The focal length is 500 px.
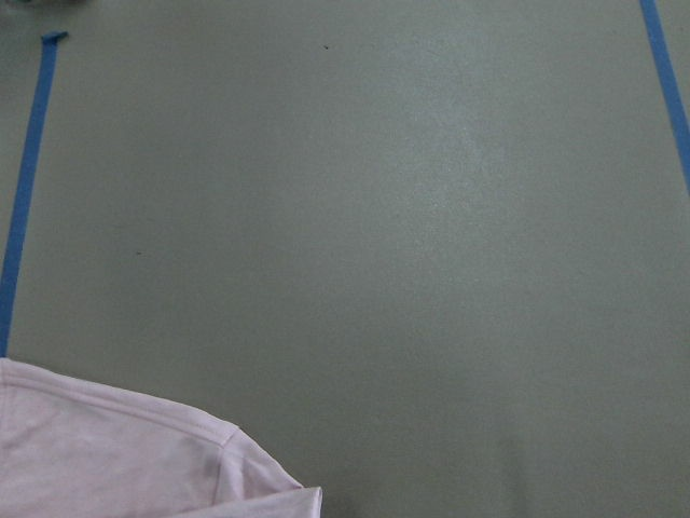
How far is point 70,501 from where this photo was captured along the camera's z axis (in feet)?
0.810

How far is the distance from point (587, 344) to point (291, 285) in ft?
0.529

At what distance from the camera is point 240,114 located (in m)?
0.313

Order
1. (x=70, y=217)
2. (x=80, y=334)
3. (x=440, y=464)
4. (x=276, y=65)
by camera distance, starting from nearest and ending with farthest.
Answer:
(x=440, y=464) < (x=80, y=334) < (x=70, y=217) < (x=276, y=65)

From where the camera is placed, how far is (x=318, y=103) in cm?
31.5

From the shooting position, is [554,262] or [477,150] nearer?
[554,262]

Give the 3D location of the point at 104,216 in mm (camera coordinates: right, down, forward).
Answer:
(-143, -24, 295)

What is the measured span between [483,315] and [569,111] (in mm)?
142

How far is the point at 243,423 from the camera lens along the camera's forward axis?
0.256 meters

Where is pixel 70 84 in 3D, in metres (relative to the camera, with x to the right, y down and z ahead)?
(-0.180, -0.113, 0.324)

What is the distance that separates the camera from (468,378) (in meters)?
0.260

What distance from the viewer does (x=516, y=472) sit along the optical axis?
245 millimetres

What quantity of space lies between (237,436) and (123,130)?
20.0 cm

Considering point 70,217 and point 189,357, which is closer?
point 189,357

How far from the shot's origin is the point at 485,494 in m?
0.243

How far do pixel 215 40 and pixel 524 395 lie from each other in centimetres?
29.0

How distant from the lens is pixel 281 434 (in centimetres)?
25.4

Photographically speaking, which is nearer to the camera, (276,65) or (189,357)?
(189,357)

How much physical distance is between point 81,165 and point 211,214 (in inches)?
3.55

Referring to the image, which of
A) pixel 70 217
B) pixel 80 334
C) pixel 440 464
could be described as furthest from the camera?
pixel 70 217

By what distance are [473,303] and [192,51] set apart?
24.3 cm

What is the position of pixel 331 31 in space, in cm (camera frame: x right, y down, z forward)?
(-1.0, -15.0, 33.1)

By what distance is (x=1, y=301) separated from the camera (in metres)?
0.280
